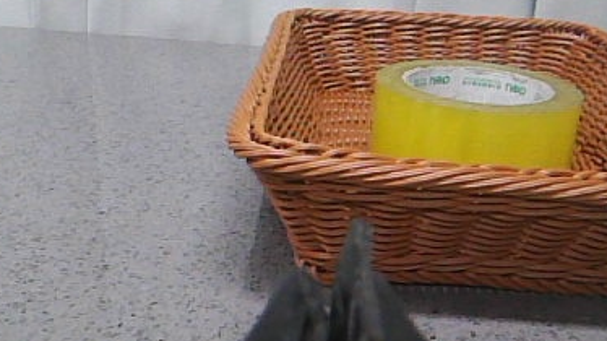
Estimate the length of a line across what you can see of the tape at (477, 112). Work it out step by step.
Real size ≈ 10.5 cm
Edges: (374, 102), (579, 126)
Apparent size = √((579 − 374)² + (126 − 102)²) = 206 px
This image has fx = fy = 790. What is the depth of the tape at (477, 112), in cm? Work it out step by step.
Depth = focal length × real size ÷ apparent size = 790 × 10.5 ÷ 206 = 40.3 cm
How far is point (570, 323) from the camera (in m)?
0.326
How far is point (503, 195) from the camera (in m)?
0.297
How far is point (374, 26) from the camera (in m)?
0.602
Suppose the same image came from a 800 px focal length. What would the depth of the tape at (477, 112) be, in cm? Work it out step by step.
Depth = focal length × real size ÷ apparent size = 800 × 10.5 ÷ 206 = 40.8 cm
